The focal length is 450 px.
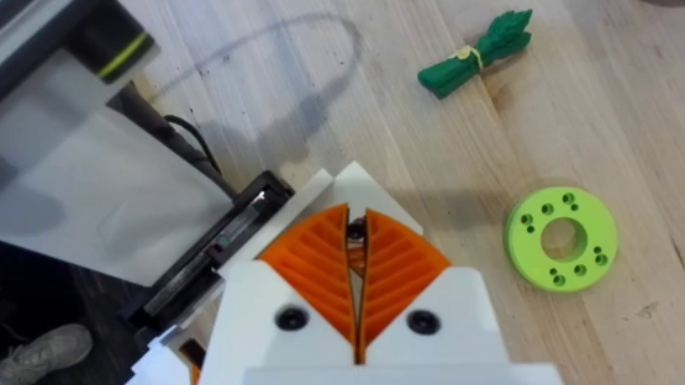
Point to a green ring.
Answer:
(562, 240)

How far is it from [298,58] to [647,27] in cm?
31.0

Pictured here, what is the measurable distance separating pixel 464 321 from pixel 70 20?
12.4cm

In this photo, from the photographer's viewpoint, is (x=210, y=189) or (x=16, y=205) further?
(x=210, y=189)

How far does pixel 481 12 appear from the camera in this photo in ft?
1.32

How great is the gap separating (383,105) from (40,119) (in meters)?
0.31

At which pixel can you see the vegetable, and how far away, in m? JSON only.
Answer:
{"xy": [475, 53], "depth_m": 0.385}

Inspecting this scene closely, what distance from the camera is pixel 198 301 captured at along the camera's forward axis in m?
0.24

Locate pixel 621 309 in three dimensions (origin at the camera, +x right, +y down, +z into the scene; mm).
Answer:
(246, 103, 397)

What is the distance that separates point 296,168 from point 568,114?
246 mm

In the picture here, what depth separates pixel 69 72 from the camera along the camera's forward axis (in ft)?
0.41

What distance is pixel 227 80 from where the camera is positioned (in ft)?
1.36

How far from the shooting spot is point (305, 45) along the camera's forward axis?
0.41 meters

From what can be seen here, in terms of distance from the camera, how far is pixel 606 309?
0.40m

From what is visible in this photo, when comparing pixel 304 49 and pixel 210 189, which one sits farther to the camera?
pixel 304 49

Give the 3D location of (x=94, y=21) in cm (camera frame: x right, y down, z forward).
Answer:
(-6.3, -4.3, 11.4)

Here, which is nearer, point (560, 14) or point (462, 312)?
point (462, 312)

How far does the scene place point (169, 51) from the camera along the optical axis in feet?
1.37

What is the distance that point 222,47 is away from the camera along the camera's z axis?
41.4 centimetres
